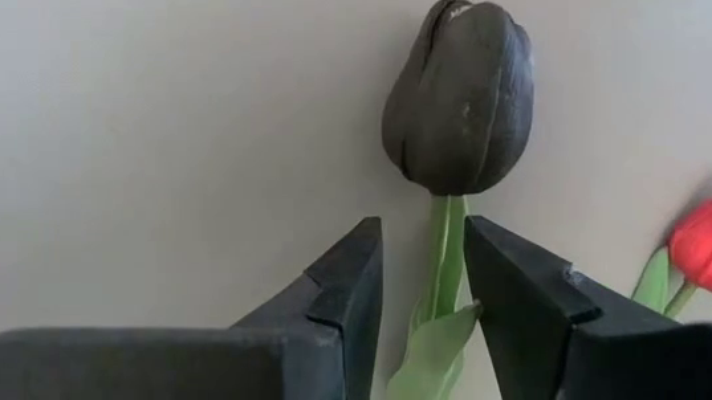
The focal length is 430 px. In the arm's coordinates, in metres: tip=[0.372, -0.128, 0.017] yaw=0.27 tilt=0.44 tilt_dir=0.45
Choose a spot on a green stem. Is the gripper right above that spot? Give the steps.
Green stem: pixel (451, 254)
Where the gripper would land: (396, 221)
Error right in the picture: about 0.012 m
Error up in the picture: about -0.009 m
Picture right, in the arm's axes = (cos(yaw), sin(yaw)) = (cos(0.27), sin(0.27)) = (0.964, 0.267)
Picture up, in the arm's axes = (-sin(yaw), cos(yaw)) = (-0.267, 0.964)
Move = error right * picture right + error up * picture up = 0.012 * (0.964, 0.267) + (-0.009) * (-0.267, 0.964) = (0.014, -0.005) m
New position = tip + move = (0.372, -0.128) + (0.014, -0.005) = (0.386, -0.133) m
Length of the move = sqrt(0.014^2 + (-0.005)^2) = 0.015 m
Lined up (within 0.02 m)? 0.015 < 0.02, so yes
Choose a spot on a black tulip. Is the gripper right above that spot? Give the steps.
Black tulip: pixel (456, 90)
Where the gripper would land: (396, 221)
Error right in the picture: about -0.001 m
Error up in the picture: about 0.039 m
Picture right, in the arm's axes = (cos(yaw), sin(yaw)) = (cos(0.27), sin(0.27)) = (0.964, 0.267)
Picture up, in the arm's axes = (-sin(yaw), cos(yaw)) = (-0.267, 0.964)
Move = error right * picture right + error up * picture up = -0.001 * (0.964, 0.267) + 0.039 * (-0.267, 0.964) = (-0.011, 0.037) m
New position = tip + move = (0.372, -0.128) + (-0.011, 0.037) = (0.361, -0.091) m
Length of the move = sqrt((-0.011)^2 + 0.037^2) = 0.039 m
Lined up (within 0.02 m)? 0.039 >= 0.02, so no
